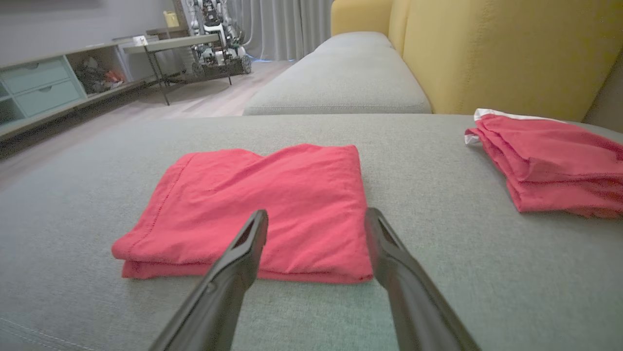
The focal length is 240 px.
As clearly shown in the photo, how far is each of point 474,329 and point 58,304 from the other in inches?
13.62

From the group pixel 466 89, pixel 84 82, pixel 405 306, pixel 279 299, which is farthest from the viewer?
pixel 84 82

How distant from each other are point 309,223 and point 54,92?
2.424 metres

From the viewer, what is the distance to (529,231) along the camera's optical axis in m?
0.206

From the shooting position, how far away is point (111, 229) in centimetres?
25.7

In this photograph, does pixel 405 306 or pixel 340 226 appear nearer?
pixel 405 306

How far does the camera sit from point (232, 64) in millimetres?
2767

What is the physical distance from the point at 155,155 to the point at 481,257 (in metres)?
0.436

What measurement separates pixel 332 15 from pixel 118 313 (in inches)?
119.51

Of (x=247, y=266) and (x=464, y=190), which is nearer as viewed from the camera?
(x=247, y=266)

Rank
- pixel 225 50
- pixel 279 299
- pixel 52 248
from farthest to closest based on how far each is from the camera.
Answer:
pixel 225 50 → pixel 52 248 → pixel 279 299

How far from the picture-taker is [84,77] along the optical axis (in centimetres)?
194.4

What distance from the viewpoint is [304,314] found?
7.07 inches

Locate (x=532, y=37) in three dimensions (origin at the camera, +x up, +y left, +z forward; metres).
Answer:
(0.306, -0.429, 0.443)

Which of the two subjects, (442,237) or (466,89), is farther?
(466,89)

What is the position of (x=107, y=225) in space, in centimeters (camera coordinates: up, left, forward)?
(-3.4, 22.7, 26.2)

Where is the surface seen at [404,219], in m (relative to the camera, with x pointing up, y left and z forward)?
(-0.023, -0.088, 0.228)

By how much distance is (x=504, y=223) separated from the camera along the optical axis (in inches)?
8.46

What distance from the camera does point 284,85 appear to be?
76.6cm

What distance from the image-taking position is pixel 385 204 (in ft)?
0.800

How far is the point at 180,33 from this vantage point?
8.671ft

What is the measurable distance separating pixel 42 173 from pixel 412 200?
0.578 metres

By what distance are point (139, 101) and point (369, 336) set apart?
9.178 ft
